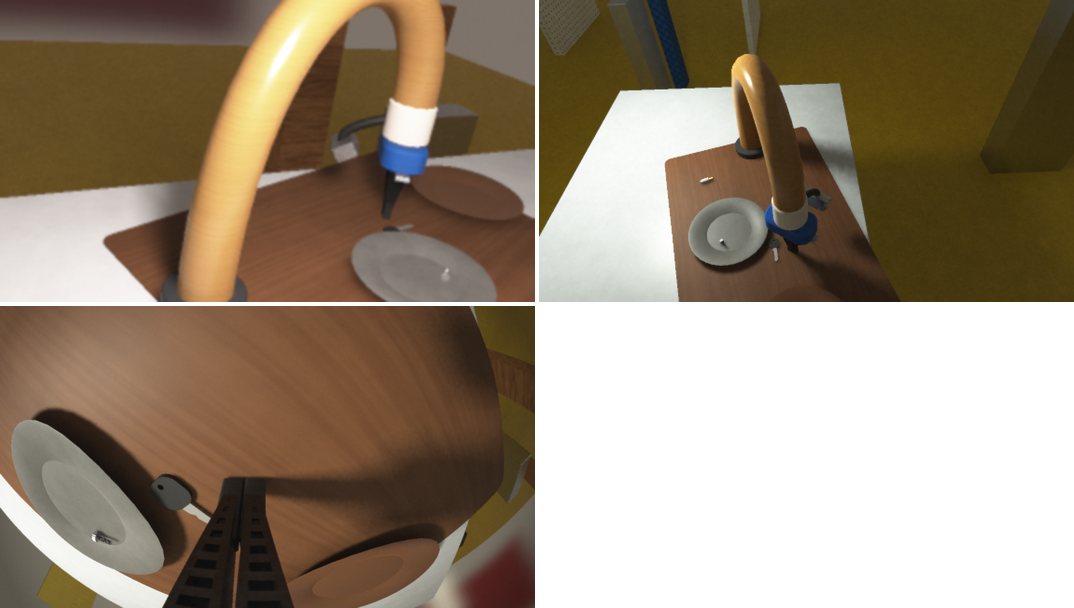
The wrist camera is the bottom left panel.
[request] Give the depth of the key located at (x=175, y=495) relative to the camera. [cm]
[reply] 11cm.
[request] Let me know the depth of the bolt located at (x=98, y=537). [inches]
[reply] 5in.
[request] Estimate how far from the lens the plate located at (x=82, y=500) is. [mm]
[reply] 115mm.
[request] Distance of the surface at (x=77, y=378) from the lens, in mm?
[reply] 71mm.
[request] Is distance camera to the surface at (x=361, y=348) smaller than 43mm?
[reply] No.
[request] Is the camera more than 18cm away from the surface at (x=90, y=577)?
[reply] Yes.
